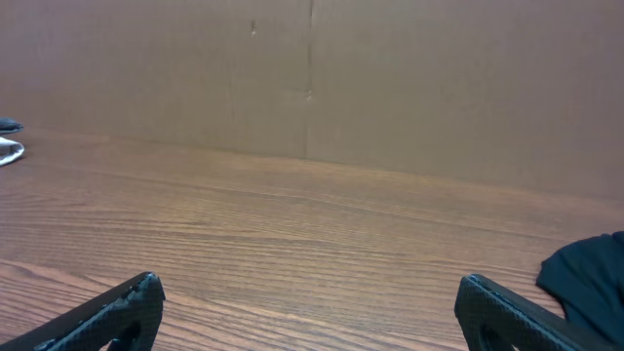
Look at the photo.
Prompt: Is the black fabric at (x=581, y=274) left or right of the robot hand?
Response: right

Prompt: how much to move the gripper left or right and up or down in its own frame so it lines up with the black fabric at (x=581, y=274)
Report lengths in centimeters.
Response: right: 31.0 cm / down: 18.2 cm

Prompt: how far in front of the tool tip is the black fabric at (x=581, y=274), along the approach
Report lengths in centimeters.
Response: 20.9 cm

